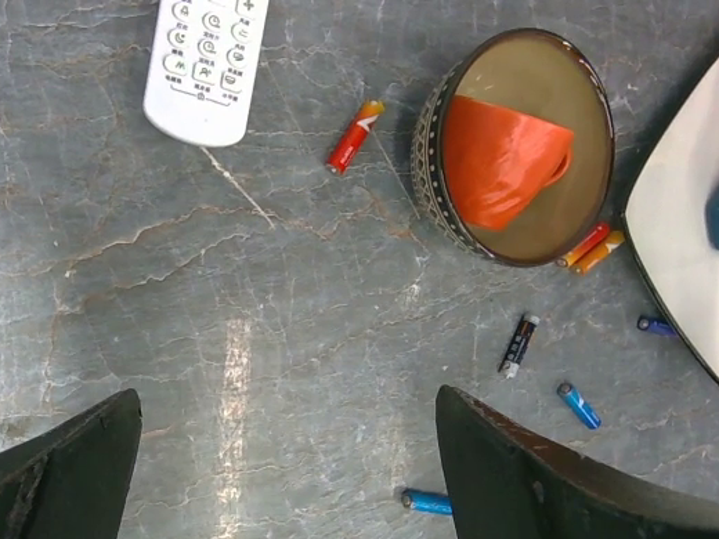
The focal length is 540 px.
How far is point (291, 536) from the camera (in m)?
0.308
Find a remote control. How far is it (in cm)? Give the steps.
Location: (208, 40)
Edge pixels: (151, 59), (255, 76)
Span in the image = sqrt((255 - 151)^2 + (76 - 59)^2) = 105 px
True span ≈ 4.6 cm
Distance = focal length * true span / span in the image = 540 * 4.6 / 105 = 23.7 cm
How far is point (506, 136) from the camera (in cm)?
24.5
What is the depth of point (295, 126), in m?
0.277
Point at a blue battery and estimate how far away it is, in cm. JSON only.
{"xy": [570, 394], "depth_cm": 36.6}
